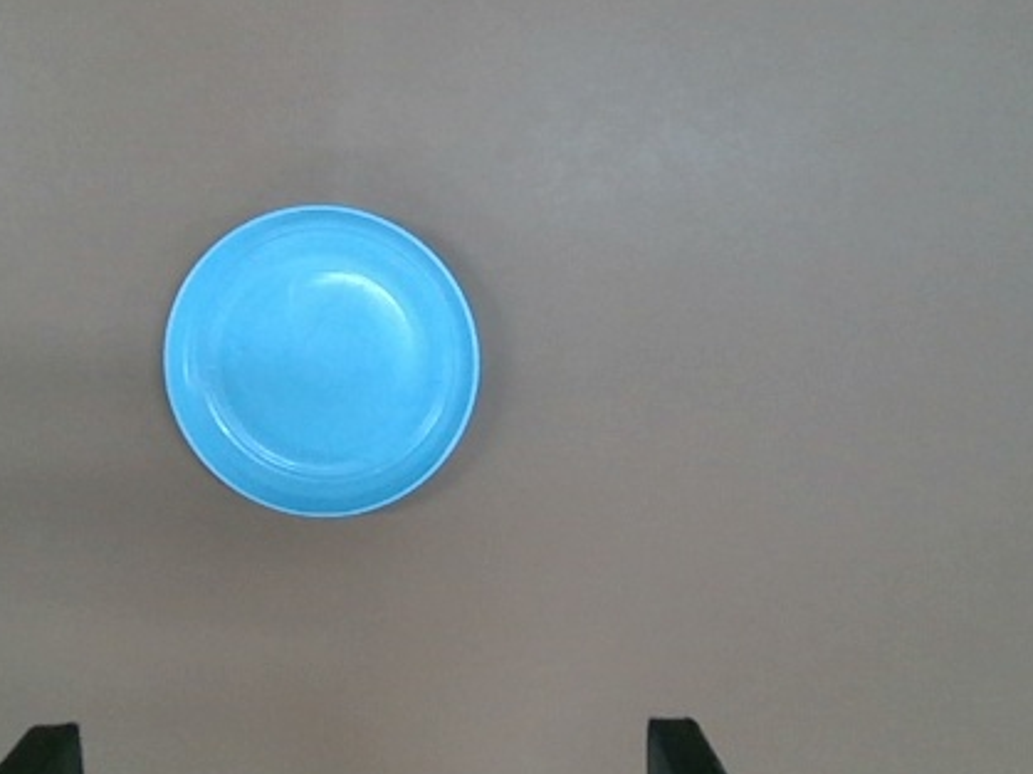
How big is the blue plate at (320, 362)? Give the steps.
Physical size ~ 20.0 cm
Edge pixels: (164, 362), (480, 362)
Apparent size = 480 - 164 = 316 px
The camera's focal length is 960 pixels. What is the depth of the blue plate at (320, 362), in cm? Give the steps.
Distance = focal length * physical size / apparent size = 960 * 20.0 / 316 = 60.8 cm
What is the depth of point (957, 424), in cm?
62.3
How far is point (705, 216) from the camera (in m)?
0.605
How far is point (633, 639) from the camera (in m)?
0.651
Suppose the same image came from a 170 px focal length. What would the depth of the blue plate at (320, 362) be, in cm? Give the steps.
Distance = focal length * physical size / apparent size = 170 * 20.0 / 316 = 10.8 cm
